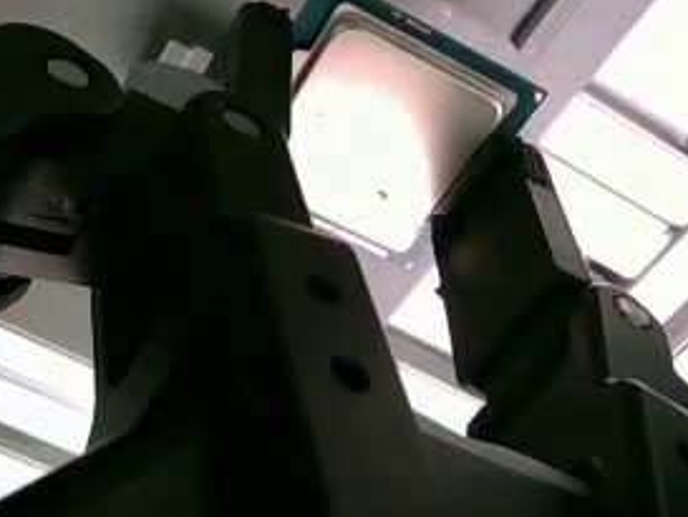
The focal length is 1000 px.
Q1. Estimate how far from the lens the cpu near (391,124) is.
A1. Close to 0.146 meters.

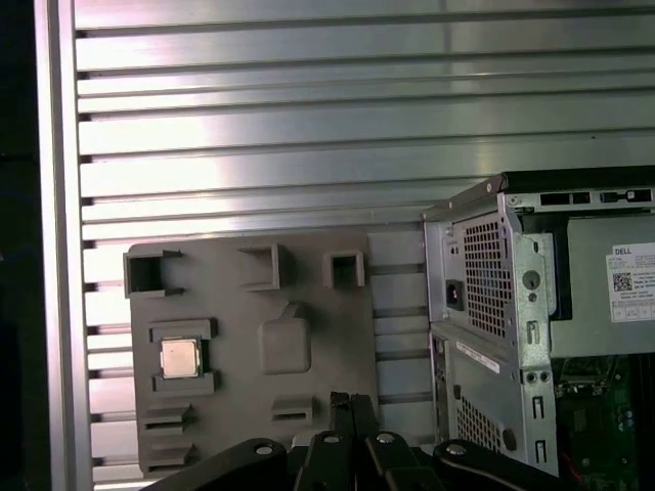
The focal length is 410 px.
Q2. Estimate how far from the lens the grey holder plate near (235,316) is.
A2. Close to 0.367 meters.

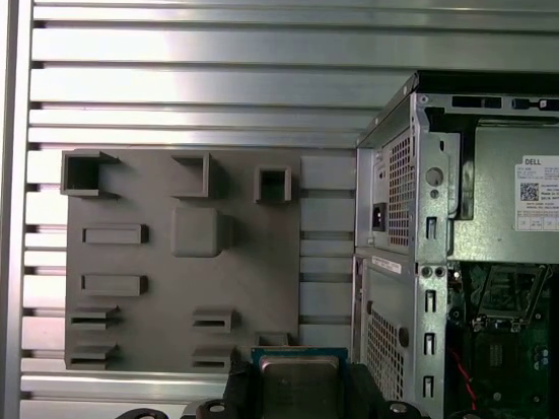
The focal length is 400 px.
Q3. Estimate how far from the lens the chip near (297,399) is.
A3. Close to 0.145 meters.

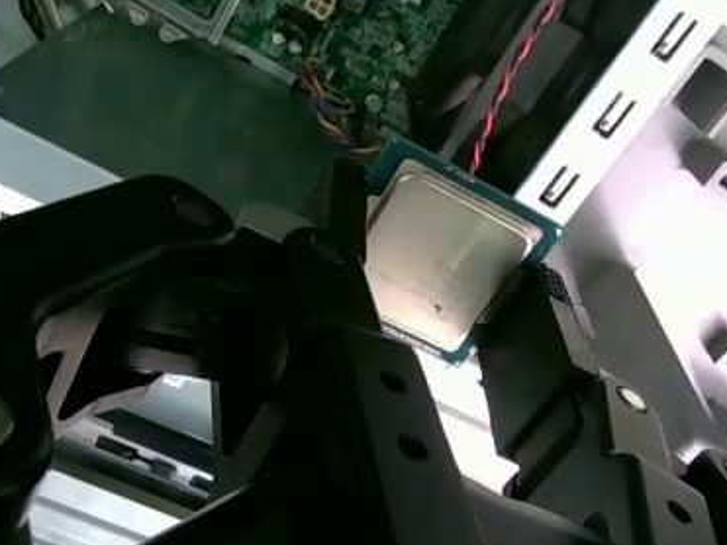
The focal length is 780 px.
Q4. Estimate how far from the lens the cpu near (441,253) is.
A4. Close to 0.148 meters.

